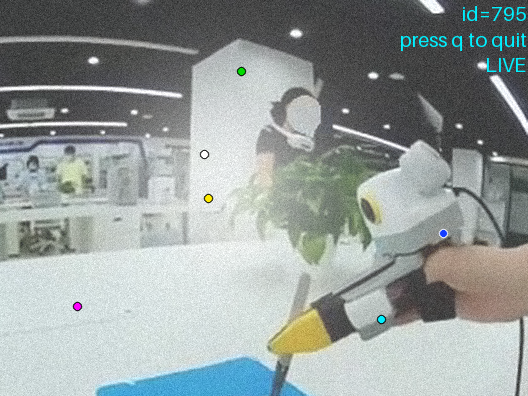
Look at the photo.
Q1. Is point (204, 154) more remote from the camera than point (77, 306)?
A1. yes

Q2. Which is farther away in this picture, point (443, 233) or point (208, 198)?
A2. point (208, 198)

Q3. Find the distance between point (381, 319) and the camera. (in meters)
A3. 0.23 metres

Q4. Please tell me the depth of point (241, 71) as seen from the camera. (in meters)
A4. 3.03 metres

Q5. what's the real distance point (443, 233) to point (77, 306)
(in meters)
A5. 0.60 metres

